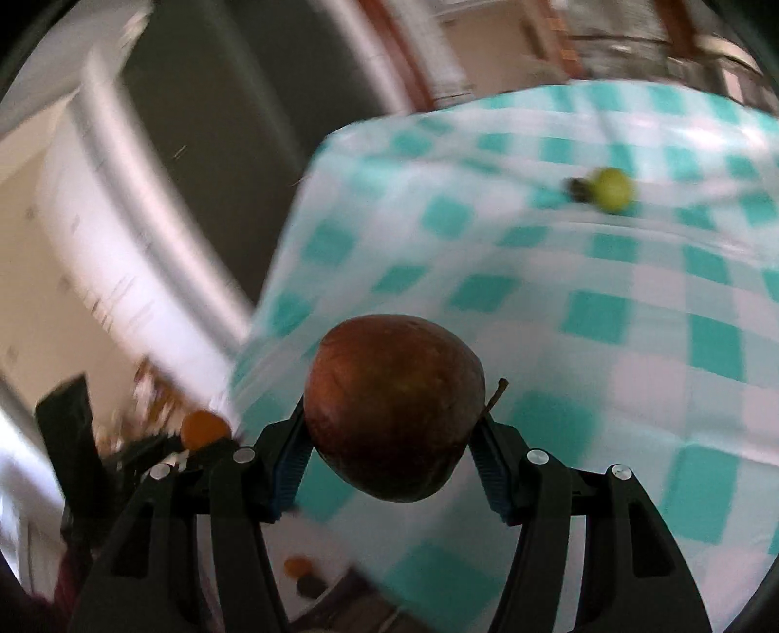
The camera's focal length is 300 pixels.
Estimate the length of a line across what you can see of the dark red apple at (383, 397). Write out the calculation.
Real size: about 5.8 cm
Edge pixels: (315, 356), (465, 448)
Apparent size = sqrt((465 - 315)^2 + (448 - 356)^2) = 176 px
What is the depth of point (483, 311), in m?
0.253
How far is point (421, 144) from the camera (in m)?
0.398
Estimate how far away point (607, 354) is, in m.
0.167
